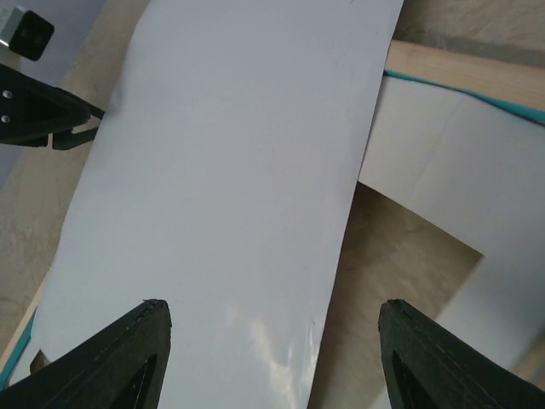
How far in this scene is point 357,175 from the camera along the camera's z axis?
168 mm

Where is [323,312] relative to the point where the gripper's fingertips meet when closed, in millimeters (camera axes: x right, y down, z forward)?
(23, 19, 63)

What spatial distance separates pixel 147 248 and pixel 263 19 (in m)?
0.19

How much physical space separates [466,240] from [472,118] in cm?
4.7

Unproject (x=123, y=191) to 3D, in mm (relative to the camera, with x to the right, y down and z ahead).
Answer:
(-134, -10, 298)

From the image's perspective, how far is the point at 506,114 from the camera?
0.397ft

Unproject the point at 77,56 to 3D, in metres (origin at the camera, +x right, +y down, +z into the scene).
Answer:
(-0.317, -0.237, 0.535)

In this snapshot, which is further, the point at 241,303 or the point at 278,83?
the point at 278,83

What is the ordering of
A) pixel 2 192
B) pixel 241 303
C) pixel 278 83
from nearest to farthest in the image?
pixel 241 303 → pixel 278 83 → pixel 2 192

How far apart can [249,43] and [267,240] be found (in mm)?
153

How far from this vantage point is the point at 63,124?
1.005 ft

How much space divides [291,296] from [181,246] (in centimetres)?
9.9

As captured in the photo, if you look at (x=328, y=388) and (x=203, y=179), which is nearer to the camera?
(x=328, y=388)

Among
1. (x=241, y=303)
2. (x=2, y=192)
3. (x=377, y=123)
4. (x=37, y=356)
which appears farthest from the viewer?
(x=2, y=192)

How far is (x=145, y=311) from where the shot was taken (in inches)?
3.32

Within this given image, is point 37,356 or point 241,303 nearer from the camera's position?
point 241,303

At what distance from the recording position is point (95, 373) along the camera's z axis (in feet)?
0.20

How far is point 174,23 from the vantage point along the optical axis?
1.019 ft

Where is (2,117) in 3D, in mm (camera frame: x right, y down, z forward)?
(-227, -72, 278)

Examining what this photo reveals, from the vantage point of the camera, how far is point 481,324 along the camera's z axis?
0.12m

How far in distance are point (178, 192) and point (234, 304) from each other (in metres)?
0.10

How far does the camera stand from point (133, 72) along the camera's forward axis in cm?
33.2

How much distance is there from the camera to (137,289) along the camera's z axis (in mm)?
253

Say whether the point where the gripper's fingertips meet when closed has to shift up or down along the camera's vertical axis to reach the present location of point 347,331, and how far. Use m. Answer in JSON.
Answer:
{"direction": "down", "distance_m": 0.025}

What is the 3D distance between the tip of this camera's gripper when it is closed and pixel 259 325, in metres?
0.09

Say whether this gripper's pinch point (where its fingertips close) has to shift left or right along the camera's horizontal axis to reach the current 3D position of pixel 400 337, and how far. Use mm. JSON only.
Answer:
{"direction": "right", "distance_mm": 32}

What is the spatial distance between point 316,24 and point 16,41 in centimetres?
28.6
